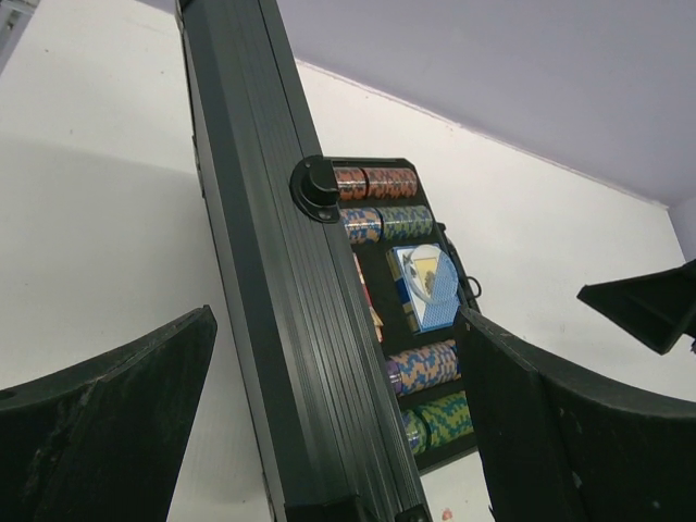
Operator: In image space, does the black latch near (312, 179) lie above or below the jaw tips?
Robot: The black latch near (312, 179) appears above the jaw tips in the camera image.
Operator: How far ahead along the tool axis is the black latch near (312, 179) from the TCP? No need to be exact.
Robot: 6 centimeters from the fingertips.
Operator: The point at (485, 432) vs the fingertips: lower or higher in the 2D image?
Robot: The point at (485, 432) is lower in the 2D image.
